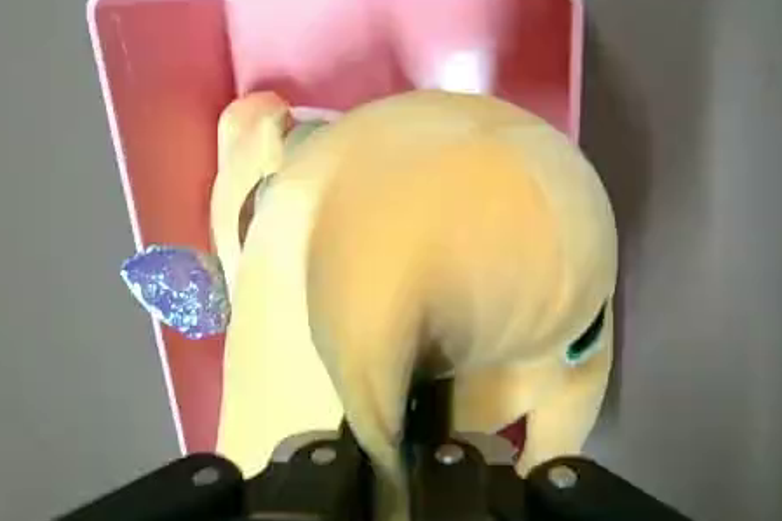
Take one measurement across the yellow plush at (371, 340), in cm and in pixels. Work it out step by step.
Physical size: about 9.1 cm
Opposite edges: (226, 344), (611, 336)
Apparent size = sqrt((611 - 226)^2 + (344 - 336)^2) = 385 px
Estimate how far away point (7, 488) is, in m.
0.656
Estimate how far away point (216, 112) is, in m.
0.423
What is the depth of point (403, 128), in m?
0.155
